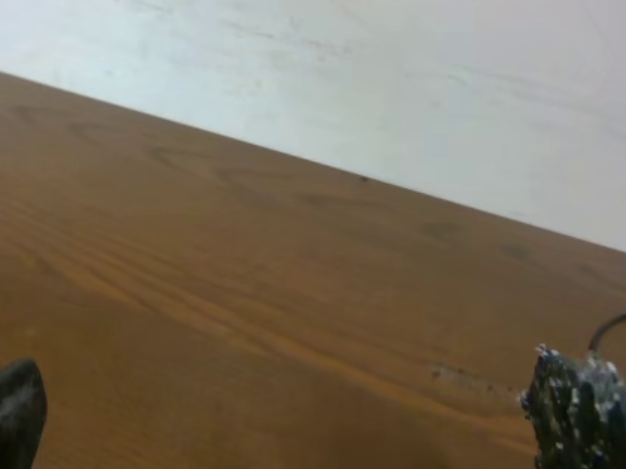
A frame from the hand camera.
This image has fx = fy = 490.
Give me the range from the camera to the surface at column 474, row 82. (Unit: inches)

21.6 inches

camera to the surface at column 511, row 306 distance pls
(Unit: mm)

446 millimetres

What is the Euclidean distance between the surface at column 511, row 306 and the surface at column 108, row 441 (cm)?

34.9 centimetres

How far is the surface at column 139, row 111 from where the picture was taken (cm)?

66.5 centimetres

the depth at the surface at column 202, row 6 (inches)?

22.8 inches

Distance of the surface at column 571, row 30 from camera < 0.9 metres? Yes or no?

yes

